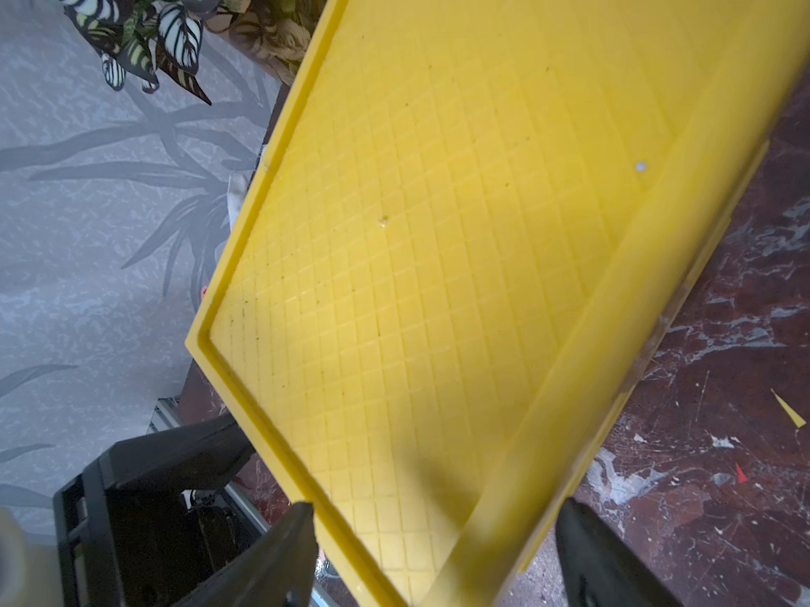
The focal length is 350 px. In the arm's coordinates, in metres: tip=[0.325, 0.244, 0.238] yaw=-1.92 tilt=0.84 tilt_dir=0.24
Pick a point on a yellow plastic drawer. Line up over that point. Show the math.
Yellow plastic drawer: at (512, 158)
Spot straight below the gripper: (458, 505)
Offset right in the picture ≈ 0.021 m
Offset up in the picture ≈ 0.099 m
Picture right, in the arm's axes = (cos(yaw), sin(yaw)) = (cos(-1.92), sin(-1.92)) = (-0.342, -0.940)
Picture up, in the arm's axes = (-sin(yaw), cos(yaw)) = (0.940, -0.342)
Move = offset right * picture right + offset up * picture up = 0.021 * (-0.342, -0.940) + 0.099 * (0.940, -0.342) = (0.086, -0.054) m
Target = tip + move = (0.325, 0.244) + (0.086, -0.054) = (0.411, 0.190) m
Distance to move = sqrt(0.086^2 + (-0.054)^2) = 0.102 m
Lined up already (within 0.02 m)? 0.102 >= 0.02, so no
